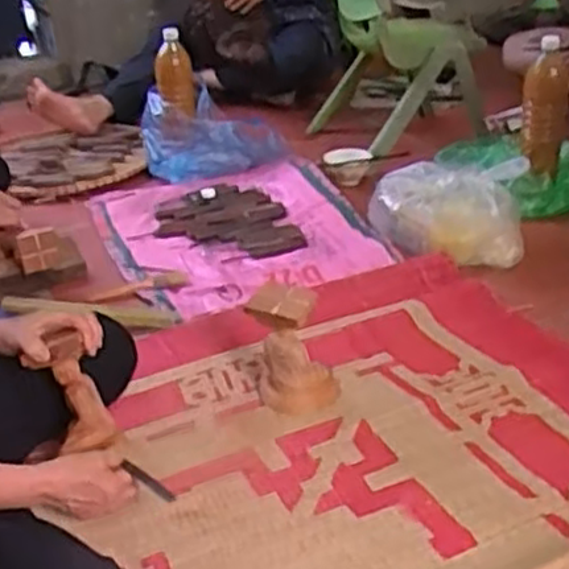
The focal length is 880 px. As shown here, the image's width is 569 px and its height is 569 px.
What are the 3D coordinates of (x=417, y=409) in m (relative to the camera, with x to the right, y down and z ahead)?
(0.186, 0.175, 1.234)

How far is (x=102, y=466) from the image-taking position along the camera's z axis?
0.992m

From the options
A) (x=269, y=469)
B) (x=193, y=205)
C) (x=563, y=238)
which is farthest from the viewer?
(x=193, y=205)

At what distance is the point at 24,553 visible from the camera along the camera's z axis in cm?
84.2

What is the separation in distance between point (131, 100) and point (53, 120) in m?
0.220

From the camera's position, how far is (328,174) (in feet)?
6.527

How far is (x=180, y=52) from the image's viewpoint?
2059 millimetres

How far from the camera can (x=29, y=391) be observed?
1124 mm

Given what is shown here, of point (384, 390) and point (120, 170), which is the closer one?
point (384, 390)

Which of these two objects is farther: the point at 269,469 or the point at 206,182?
the point at 206,182

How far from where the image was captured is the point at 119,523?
104.1 centimetres

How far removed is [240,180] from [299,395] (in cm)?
85.1

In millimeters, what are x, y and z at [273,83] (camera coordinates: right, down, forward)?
(-32, -574, 2549)

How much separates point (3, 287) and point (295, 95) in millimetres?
1252

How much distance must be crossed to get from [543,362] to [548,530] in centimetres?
35.4

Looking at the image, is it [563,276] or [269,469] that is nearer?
[269,469]

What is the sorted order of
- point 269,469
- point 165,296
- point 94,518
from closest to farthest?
point 94,518 → point 269,469 → point 165,296

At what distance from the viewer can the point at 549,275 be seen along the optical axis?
155.9cm

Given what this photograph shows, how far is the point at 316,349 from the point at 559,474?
0.411 meters

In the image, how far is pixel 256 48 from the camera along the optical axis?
2.450 m

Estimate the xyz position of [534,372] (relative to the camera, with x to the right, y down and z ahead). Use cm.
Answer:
(35.9, 12.8, 128.8)

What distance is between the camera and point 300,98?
254.8 centimetres

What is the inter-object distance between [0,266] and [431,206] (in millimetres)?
789
